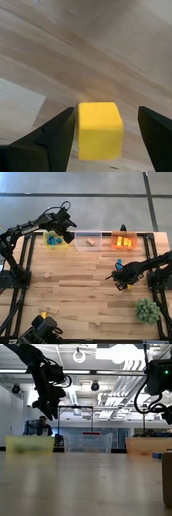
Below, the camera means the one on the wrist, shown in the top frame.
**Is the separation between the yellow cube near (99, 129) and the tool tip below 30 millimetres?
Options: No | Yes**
Yes

